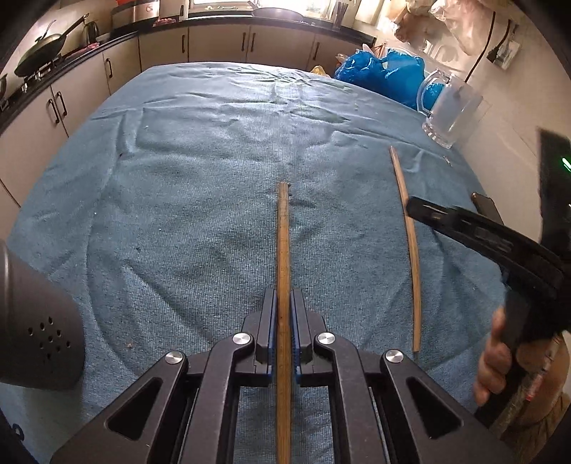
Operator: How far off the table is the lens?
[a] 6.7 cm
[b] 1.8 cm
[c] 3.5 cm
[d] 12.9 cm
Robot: [d] 12.9 cm
